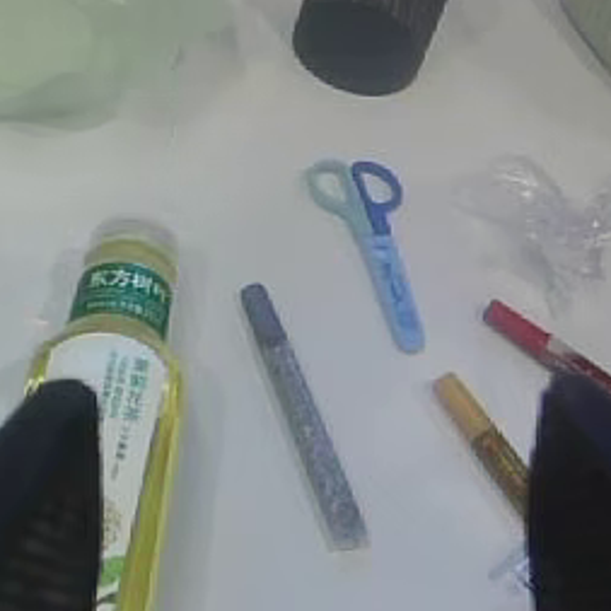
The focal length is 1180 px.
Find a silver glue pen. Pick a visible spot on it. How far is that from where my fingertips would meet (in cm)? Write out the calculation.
Where the fingertips would meet: at (319, 458), depth ≈ 12.0 cm
Silver glue pen: at (293, 382), depth ≈ 51.8 cm
Ahead = object depth - fingertip depth = 51.8 - 12.0 = 39.8 cm
Right of the fingertips ≈ -0.4 cm
Down from the fingertips ≈ 7.2 cm
Total distance = √(ahead² + right² + down²) = √(39.8² + (-0.4)² + 7.2²) = 40.4 cm
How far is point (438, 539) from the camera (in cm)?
49.2
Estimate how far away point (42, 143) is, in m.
0.596
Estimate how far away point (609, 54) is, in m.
0.752
